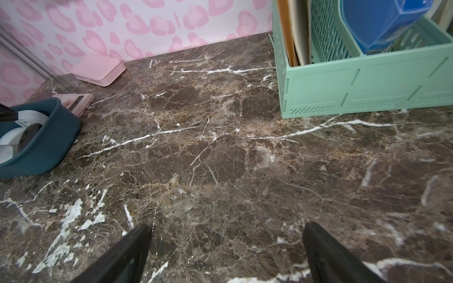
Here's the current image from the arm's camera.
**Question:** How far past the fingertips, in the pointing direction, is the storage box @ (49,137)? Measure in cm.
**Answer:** About 22.8 cm along the axis.

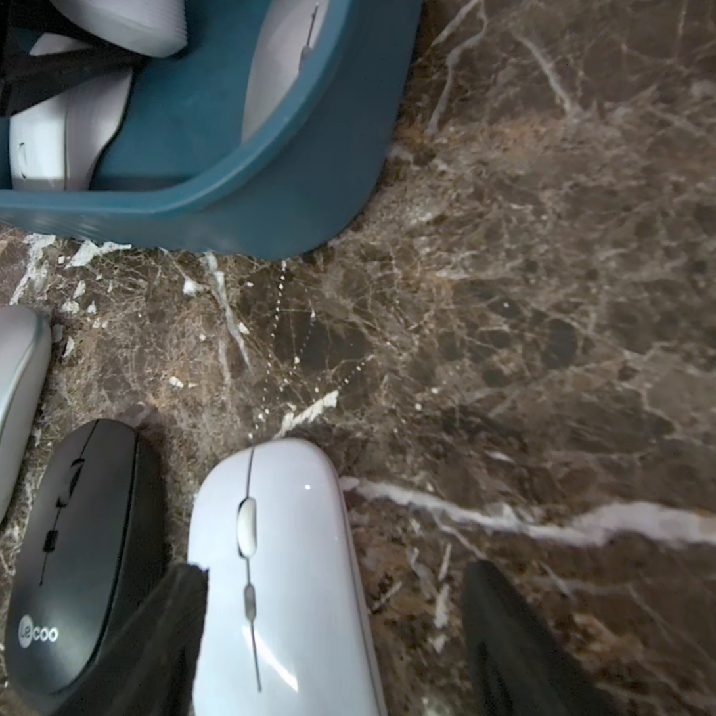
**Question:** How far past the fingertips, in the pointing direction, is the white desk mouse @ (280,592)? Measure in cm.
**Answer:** About 1.8 cm along the axis.

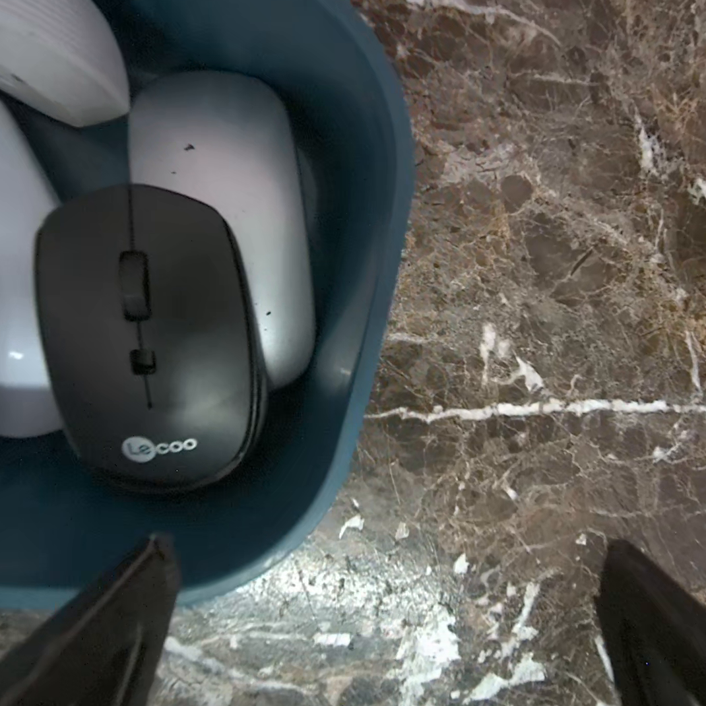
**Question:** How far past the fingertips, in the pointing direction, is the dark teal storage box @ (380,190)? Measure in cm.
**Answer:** About 8.2 cm along the axis.

